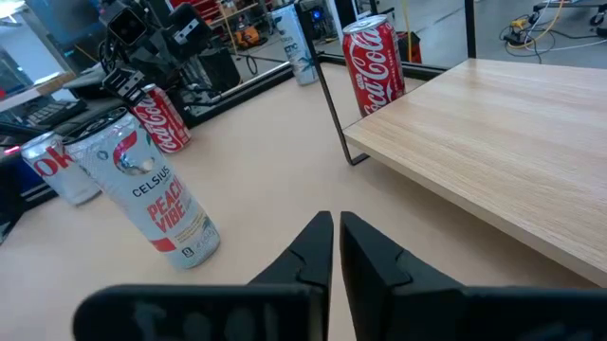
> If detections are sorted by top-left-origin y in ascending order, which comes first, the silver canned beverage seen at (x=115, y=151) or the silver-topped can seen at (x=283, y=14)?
the silver-topped can
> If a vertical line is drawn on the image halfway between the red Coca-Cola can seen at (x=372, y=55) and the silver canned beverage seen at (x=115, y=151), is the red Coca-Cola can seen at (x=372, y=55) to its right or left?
right
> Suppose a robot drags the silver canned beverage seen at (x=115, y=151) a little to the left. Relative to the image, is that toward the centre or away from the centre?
away from the centre
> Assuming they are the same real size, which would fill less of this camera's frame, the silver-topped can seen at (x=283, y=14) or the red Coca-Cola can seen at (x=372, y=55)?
the silver-topped can
